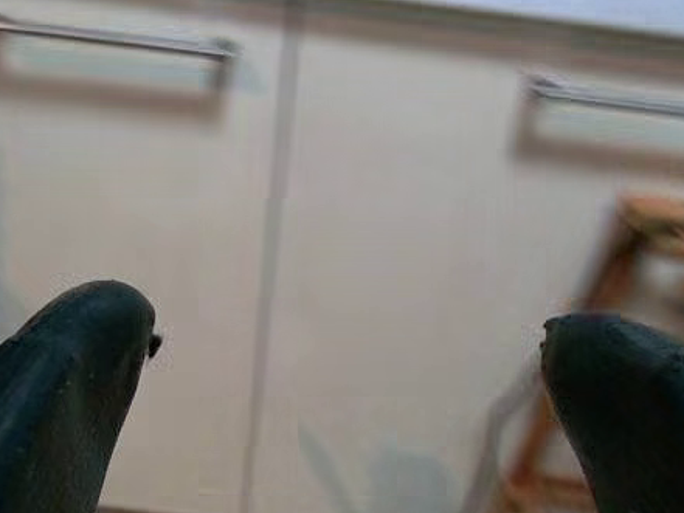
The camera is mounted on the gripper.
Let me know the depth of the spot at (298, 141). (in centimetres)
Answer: 53.6 centimetres or so.
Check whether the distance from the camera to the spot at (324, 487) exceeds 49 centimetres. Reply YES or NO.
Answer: YES.
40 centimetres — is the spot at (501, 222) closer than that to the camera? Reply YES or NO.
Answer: NO.
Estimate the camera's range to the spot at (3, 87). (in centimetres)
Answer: 50.0 centimetres from the camera.
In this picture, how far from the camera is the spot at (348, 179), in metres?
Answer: 0.554 metres or so.
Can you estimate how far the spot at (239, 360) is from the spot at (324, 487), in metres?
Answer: Roughly 0.233 metres in a straight line.
